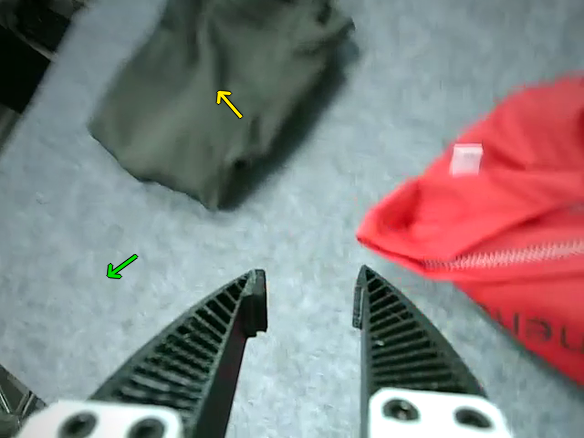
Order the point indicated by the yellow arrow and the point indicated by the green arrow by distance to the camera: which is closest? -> The point indicated by the yellow arrow.
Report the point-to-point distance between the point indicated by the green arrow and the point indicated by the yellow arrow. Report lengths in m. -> Around 0.170 m.
